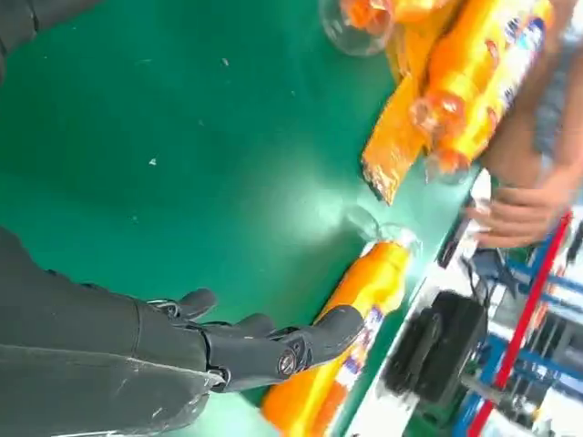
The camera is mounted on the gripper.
Query: Is pixel (x=5, y=120) less than 400 mm from the camera?
(a) Yes (b) No
Result: a
Query: Could you check which is nearer to the camera, pixel (x=351, y=361) or pixel (x=455, y=238)?
(a) pixel (x=351, y=361) (b) pixel (x=455, y=238)
Result: a
Query: How far does the camera sit from pixel (x=480, y=177)?
(a) 851 mm (b) 555 mm
Result: a
Query: Distance from camera: which is greater, pixel (x=358, y=353) or pixel (x=457, y=223)?
(a) pixel (x=457, y=223) (b) pixel (x=358, y=353)
Result: a
Query: Where along the depth axis is pixel (x=520, y=37), counting from the camera?
(a) 283 mm (b) 528 mm
Result: b
